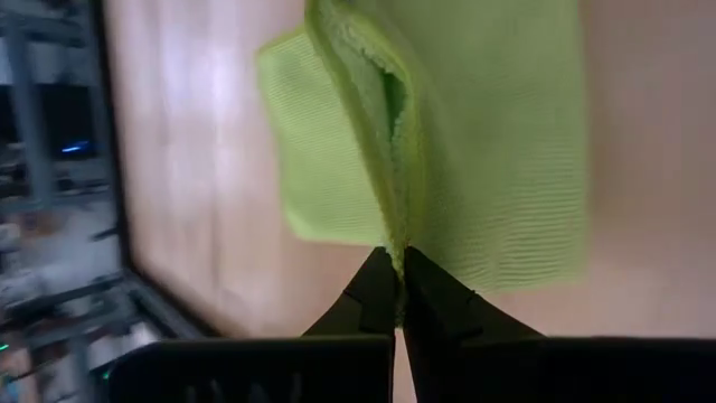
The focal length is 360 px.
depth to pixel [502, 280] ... 16.1 cm
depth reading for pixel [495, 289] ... 16.0 cm
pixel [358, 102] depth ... 11.2 cm
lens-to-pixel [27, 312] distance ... 277.5 cm
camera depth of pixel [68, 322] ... 274.1 cm
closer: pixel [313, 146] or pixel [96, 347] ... pixel [313, 146]
